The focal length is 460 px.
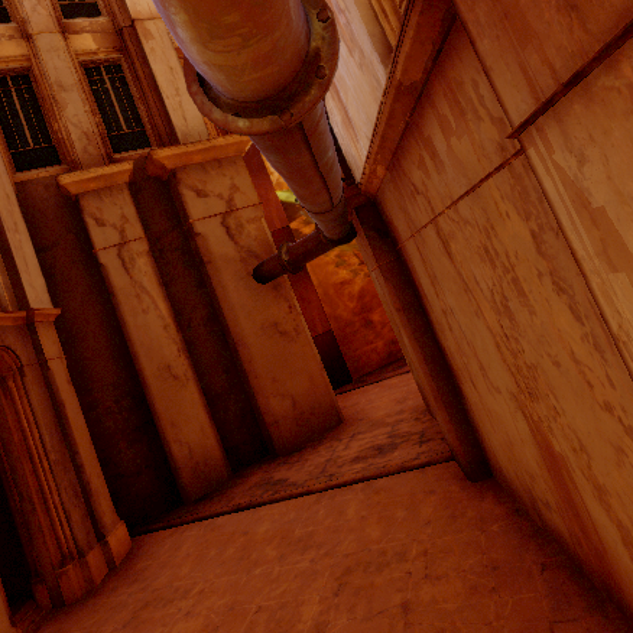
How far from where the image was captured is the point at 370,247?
632cm

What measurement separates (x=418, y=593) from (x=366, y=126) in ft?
15.7

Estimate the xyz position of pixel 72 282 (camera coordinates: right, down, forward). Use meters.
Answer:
(-5.42, -0.77, 9.73)

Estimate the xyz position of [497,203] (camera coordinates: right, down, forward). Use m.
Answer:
(1.01, -0.66, 2.68)

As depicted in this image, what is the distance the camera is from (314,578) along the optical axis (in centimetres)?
557

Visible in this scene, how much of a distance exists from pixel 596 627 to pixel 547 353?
7.19 feet

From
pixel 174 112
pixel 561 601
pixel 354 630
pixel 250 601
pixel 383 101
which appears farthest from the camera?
pixel 174 112

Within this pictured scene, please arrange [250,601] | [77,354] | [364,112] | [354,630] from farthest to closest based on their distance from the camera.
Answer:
1. [77,354]
2. [250,601]
3. [364,112]
4. [354,630]

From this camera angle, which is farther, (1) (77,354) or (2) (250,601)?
(1) (77,354)

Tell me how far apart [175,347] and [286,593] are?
5978 mm

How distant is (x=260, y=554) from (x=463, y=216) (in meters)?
5.41

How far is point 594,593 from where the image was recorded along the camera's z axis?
4048 mm

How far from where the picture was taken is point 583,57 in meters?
1.23

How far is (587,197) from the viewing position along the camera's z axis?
1500mm

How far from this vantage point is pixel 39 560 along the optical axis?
23.5 ft

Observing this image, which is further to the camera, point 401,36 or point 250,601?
point 250,601

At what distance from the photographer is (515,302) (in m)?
3.09

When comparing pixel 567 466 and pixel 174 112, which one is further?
pixel 174 112

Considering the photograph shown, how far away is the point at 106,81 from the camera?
1090 cm

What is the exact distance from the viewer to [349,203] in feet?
20.4

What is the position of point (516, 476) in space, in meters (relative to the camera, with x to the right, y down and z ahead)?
(1.99, 1.58, 5.13)

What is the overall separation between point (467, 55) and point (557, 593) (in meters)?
4.13

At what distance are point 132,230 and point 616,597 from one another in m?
9.81
